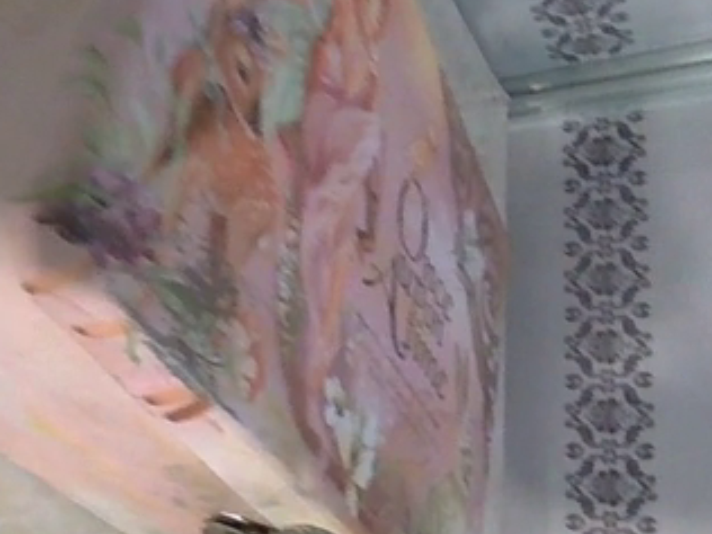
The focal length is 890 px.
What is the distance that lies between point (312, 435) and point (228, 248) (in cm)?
5.3

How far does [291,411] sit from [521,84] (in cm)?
69.7

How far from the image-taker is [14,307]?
148 mm

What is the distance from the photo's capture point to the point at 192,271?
16.6 cm

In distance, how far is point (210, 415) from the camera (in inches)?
6.72

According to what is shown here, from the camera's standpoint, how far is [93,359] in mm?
159

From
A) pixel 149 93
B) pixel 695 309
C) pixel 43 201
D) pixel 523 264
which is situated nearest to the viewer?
pixel 43 201

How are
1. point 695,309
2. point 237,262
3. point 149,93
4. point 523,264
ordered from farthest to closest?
point 523,264
point 695,309
point 237,262
point 149,93

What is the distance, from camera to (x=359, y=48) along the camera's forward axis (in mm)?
255

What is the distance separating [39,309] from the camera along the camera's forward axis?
0.147 m

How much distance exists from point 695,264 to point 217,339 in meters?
0.671

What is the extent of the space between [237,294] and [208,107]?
0.038 meters

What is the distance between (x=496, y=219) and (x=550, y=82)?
1.617 feet

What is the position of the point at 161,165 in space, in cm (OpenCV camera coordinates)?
(-3.5, -1.8, 16.0)

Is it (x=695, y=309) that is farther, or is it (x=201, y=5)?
(x=695, y=309)

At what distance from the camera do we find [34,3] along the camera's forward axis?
175 millimetres

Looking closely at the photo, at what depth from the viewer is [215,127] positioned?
178 millimetres

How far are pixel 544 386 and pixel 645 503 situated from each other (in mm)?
127

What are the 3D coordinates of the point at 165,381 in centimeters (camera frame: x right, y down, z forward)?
(-3.5, 2.1, 16.0)

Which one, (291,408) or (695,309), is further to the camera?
(695,309)

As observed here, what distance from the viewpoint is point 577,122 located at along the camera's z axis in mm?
848

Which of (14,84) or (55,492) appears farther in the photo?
(55,492)

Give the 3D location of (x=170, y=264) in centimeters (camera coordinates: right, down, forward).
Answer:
(-3.4, 0.0, 16.0)
